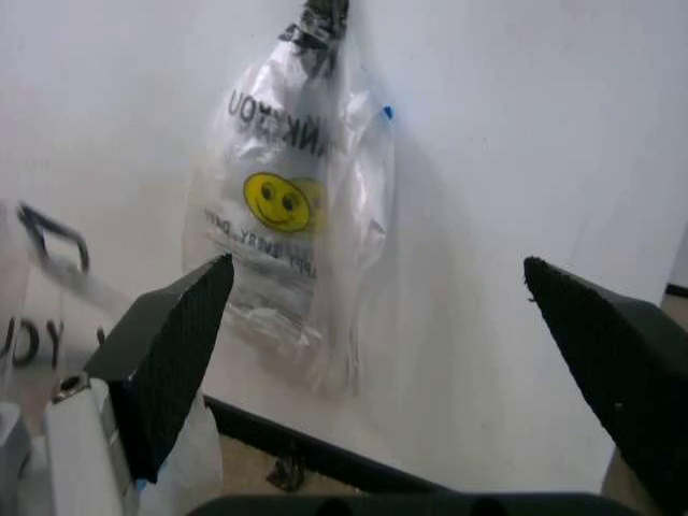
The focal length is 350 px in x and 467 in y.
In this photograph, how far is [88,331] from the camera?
0.724 meters

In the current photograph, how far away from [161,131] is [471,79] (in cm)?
51.1

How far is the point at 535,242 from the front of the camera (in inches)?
19.61

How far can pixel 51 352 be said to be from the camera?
75.4cm

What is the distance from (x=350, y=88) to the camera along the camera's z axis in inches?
17.45

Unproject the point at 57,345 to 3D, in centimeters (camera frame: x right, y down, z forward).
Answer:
(-61.4, 14.0, 74.9)

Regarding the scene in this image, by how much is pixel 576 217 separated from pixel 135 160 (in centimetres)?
72.2

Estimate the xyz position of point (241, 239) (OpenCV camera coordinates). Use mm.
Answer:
(-153, -23, 538)

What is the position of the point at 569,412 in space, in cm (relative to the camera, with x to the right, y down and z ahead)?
(34.8, 17.5, 52.6)

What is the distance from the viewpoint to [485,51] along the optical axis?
47.3 centimetres

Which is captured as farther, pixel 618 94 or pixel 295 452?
pixel 295 452

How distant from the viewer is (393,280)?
55.3 cm

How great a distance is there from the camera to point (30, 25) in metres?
0.639

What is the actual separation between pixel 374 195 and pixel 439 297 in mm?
196

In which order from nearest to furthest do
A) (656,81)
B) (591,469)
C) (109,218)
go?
1. (656,81)
2. (591,469)
3. (109,218)

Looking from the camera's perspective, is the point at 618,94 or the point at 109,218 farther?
the point at 109,218

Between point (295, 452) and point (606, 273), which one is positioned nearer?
point (606, 273)

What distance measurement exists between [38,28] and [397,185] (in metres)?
0.692

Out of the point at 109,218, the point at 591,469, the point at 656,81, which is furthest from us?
the point at 109,218

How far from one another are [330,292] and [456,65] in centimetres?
29.4

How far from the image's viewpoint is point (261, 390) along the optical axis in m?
0.645

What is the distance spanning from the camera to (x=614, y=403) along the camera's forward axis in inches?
3.53

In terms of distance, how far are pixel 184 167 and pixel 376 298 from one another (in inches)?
14.73
